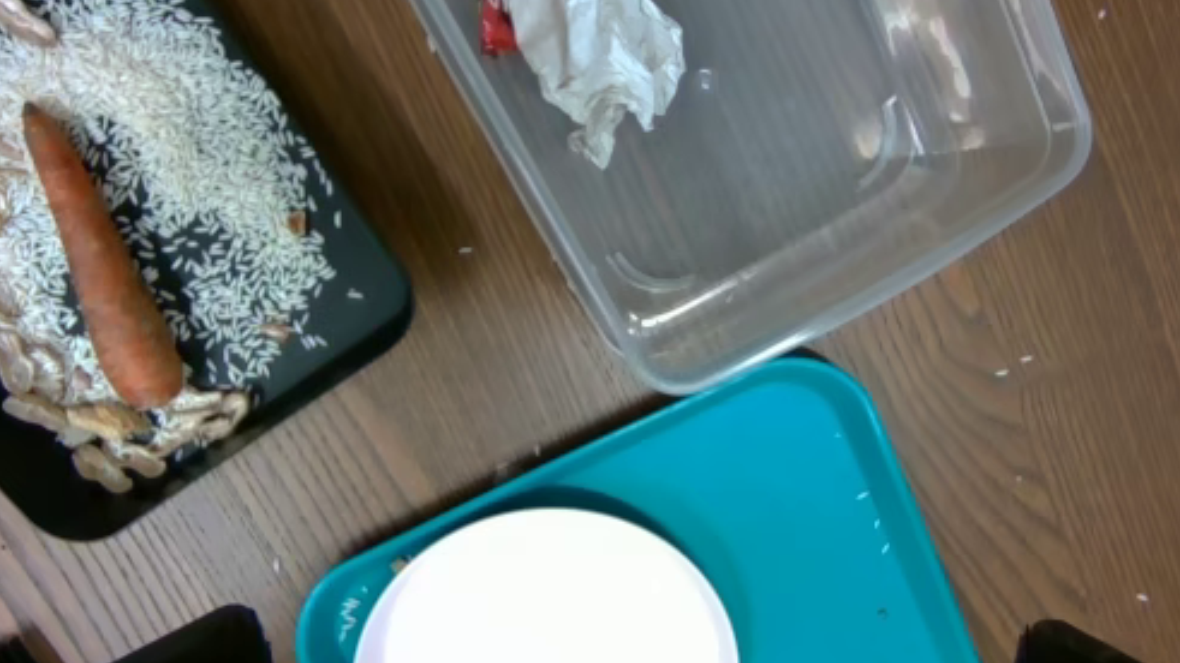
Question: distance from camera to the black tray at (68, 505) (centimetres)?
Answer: Roughly 33.6 cm from the viewpoint.

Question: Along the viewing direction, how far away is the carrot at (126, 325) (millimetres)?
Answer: Depth: 311 mm.

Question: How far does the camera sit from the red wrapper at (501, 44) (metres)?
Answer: It's 0.321 m away.

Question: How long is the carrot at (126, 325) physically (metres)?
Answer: Probably 0.127 m.

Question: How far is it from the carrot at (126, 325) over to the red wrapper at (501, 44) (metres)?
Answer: 0.190 m

